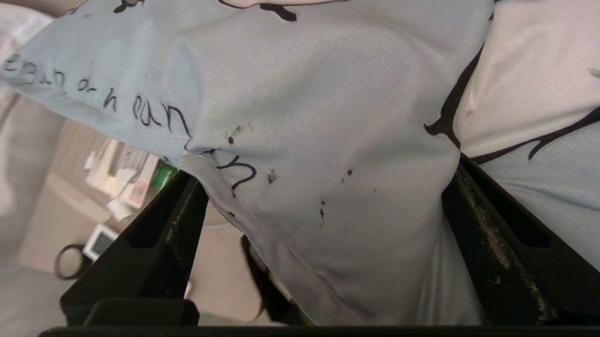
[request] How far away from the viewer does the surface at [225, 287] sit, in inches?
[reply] 15.1 in
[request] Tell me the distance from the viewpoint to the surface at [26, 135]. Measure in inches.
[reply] 21.6 in
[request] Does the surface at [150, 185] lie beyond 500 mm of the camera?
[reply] No
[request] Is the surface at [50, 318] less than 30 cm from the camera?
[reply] No
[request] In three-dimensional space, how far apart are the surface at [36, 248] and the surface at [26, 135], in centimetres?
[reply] 20.2 cm
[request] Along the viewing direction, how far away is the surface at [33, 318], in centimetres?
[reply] 60.4 cm
